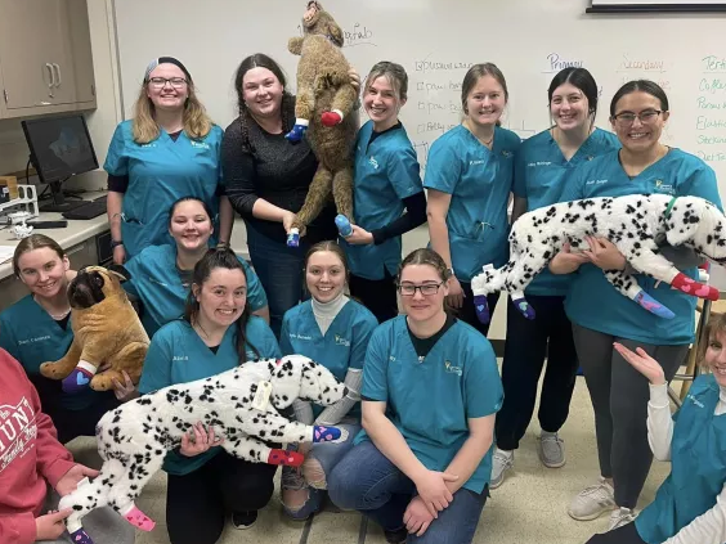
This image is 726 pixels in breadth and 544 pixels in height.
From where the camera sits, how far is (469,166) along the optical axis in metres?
2.30

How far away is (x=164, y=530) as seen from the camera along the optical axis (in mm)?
2271

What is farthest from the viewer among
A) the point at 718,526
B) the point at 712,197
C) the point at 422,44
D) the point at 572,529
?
the point at 422,44

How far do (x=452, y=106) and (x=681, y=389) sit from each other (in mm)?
1829

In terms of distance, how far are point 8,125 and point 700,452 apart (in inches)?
143

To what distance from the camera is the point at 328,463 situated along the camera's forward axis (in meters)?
2.13

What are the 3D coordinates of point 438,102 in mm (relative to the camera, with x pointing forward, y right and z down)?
(3377, 400, -902)

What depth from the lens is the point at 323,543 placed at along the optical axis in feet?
7.27

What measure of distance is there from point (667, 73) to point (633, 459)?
2.08 metres

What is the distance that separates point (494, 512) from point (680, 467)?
32.5 inches

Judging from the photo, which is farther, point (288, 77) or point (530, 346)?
point (288, 77)

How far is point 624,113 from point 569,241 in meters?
0.42

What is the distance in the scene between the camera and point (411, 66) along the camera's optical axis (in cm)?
334

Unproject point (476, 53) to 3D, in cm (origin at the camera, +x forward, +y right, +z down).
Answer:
(330, 59, -114)

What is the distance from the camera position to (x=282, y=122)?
8.36 feet

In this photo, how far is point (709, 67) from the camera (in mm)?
3191

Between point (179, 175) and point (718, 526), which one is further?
point (179, 175)

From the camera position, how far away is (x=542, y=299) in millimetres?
2351

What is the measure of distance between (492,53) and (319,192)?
1448mm

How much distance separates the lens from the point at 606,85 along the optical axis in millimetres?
3279

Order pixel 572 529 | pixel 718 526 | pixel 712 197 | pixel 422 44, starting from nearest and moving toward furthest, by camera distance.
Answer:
pixel 718 526
pixel 712 197
pixel 572 529
pixel 422 44

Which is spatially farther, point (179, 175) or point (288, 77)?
point (288, 77)

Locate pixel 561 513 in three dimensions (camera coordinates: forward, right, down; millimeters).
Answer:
(2379, 742, 902)
